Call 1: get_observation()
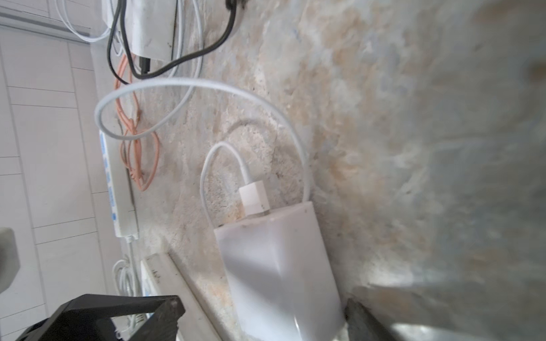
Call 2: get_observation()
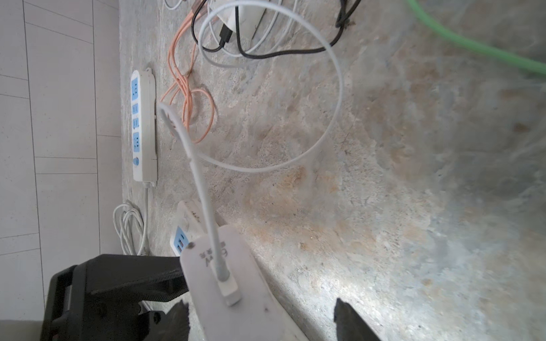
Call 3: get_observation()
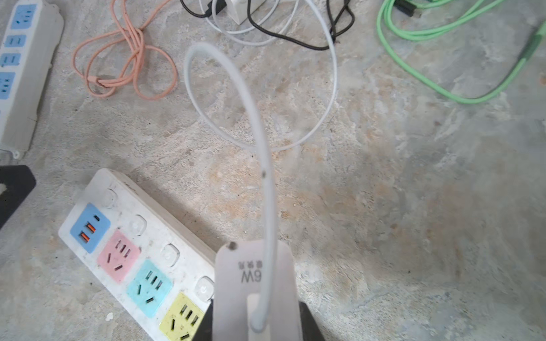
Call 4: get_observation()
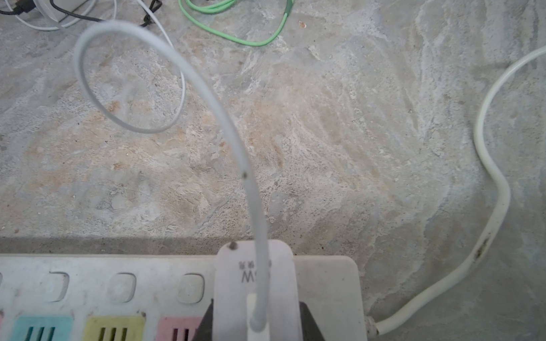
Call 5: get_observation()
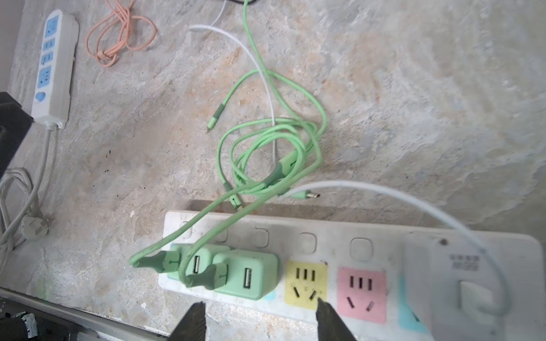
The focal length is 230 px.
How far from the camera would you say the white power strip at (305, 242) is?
18.7 centimeters
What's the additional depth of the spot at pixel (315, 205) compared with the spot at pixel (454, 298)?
11.0 centimeters
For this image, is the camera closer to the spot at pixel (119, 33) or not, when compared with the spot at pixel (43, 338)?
No
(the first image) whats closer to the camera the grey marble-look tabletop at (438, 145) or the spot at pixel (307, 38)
The grey marble-look tabletop at (438, 145)
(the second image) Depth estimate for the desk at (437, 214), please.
14.4 centimeters
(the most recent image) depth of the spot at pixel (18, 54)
48.0 centimeters
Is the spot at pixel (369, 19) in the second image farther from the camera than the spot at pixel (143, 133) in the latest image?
No
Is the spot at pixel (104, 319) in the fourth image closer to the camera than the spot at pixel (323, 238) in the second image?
Yes
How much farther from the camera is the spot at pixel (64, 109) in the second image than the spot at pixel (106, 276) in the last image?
25.5 centimeters
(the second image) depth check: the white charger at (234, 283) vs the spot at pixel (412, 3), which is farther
The spot at pixel (412, 3)
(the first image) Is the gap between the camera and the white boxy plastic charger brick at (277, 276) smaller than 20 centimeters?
Yes
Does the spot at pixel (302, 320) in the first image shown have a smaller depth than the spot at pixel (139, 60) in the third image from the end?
Yes
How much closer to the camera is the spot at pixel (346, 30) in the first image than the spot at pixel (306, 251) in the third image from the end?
11.2 centimeters
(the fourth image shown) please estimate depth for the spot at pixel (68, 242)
16.4 centimeters
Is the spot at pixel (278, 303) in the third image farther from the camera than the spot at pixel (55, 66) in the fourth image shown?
No
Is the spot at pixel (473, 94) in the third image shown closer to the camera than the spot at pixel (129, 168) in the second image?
Yes
